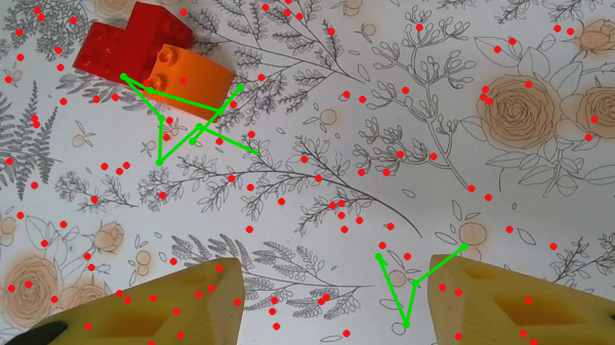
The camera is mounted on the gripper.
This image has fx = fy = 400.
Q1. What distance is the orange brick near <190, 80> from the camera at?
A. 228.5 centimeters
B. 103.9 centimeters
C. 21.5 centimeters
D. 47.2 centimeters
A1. C. 21.5 centimeters

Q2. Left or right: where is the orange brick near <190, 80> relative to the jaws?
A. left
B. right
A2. A. left

